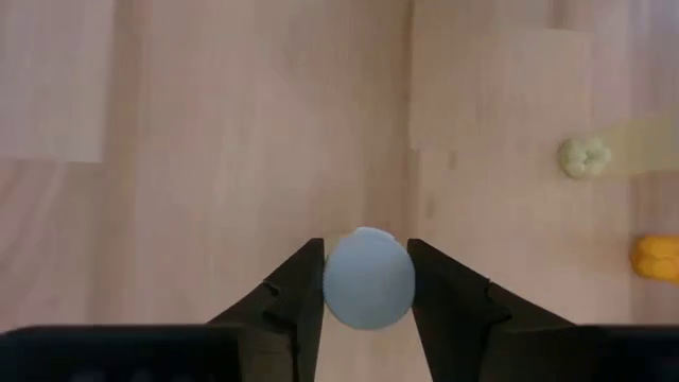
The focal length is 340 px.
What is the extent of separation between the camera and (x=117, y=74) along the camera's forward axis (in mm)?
155

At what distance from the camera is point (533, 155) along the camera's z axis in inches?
6.59

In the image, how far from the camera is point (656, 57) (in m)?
0.176

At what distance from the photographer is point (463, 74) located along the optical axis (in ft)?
0.550

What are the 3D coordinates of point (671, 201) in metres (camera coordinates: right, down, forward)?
(0.168, 0.004, 0.171)

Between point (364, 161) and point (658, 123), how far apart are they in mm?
154

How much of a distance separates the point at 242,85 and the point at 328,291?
0.111 meters

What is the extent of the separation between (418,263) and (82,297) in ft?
0.482

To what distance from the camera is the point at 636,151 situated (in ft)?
0.563

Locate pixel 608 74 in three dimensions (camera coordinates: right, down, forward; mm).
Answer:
(138, -60, 173)

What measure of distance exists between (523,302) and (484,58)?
0.460 feet

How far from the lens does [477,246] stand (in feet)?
0.532

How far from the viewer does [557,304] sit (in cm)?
16.3

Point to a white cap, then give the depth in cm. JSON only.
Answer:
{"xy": [368, 278], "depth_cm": 9.0}

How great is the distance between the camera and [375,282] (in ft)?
0.293
